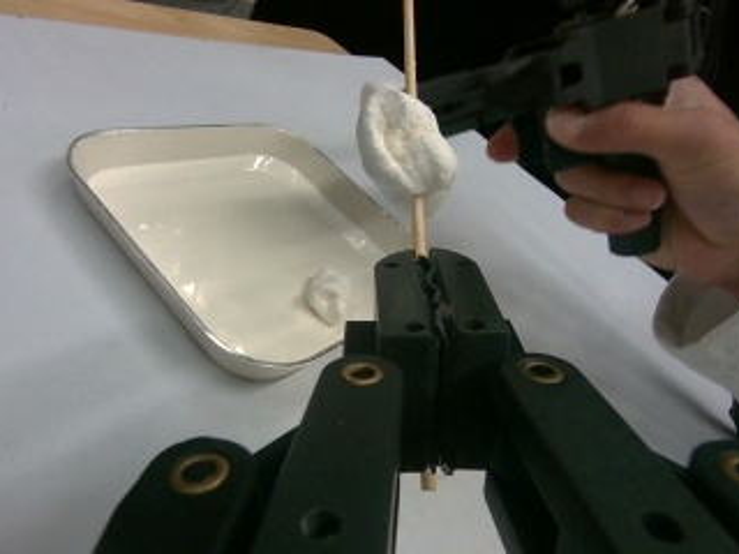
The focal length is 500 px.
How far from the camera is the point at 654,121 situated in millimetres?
202

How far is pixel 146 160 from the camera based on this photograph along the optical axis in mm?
258

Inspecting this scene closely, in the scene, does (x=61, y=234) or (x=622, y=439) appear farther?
(x=61, y=234)

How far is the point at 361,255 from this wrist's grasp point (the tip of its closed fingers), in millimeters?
180

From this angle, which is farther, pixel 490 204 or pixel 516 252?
pixel 490 204

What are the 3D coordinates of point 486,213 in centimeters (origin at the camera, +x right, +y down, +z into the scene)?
(9.9, -5.4, 42.4)

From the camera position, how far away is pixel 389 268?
11.1cm

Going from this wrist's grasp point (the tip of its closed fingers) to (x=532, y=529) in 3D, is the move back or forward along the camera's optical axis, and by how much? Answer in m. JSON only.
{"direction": "back", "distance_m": 0.047}

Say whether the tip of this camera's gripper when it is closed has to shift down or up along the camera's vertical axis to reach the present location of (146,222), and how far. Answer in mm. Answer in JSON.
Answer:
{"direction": "up", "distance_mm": 33}

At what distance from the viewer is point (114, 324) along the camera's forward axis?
0.188 meters

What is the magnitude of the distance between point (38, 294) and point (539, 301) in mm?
298

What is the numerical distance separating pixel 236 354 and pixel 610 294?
0.352 meters

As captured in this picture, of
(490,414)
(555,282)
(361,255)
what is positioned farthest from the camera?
(555,282)

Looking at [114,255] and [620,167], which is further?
[620,167]

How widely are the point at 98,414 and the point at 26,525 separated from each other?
3.6 cm

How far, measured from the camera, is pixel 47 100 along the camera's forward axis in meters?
0.264

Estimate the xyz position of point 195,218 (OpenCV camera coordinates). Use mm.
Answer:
(-86, -29, 249)

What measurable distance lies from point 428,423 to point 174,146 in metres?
0.237

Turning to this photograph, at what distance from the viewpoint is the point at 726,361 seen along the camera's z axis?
9.72 inches

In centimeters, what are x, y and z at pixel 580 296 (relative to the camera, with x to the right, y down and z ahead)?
(16.8, 1.6, 39.5)

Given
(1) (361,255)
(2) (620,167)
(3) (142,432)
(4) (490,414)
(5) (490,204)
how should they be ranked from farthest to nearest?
(5) (490,204), (1) (361,255), (2) (620,167), (3) (142,432), (4) (490,414)

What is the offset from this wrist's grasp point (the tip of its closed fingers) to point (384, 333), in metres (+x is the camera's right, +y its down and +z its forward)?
(-0.008, 0.002, -0.031)

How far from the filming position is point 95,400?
0.541ft

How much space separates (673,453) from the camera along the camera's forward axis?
299 mm

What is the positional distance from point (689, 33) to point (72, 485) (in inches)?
10.44

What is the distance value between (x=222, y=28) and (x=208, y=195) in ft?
1.022

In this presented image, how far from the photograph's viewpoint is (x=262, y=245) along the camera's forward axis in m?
0.258
